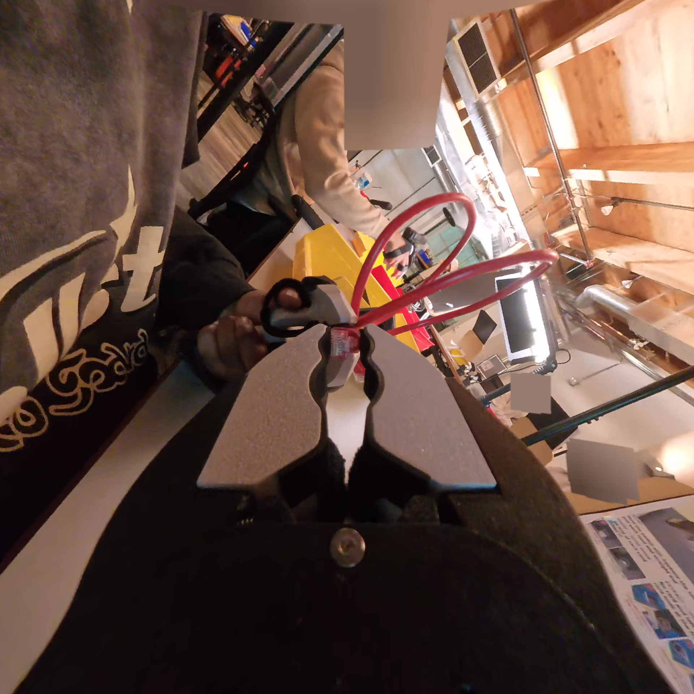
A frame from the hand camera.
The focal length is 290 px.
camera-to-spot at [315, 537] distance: 2.0 inches
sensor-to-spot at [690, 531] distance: 17.2 inches
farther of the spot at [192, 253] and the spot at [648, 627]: the spot at [648, 627]
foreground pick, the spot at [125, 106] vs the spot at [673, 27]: the spot at [125, 106]
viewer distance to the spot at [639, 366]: 170.7 inches
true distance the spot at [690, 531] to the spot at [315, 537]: 27.3 inches
